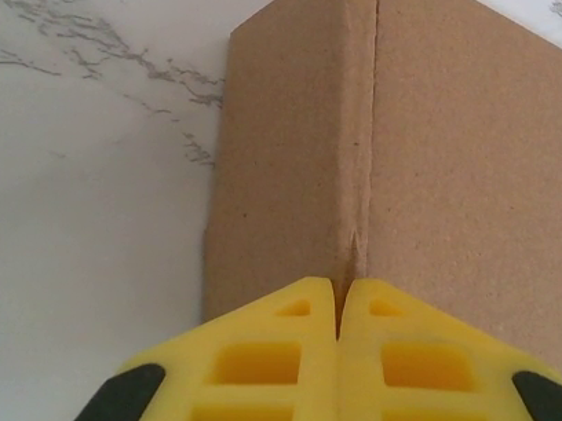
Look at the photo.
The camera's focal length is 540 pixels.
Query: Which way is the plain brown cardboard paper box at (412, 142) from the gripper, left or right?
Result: Right
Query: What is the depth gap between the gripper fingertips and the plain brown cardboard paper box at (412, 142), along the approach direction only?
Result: 1 inch
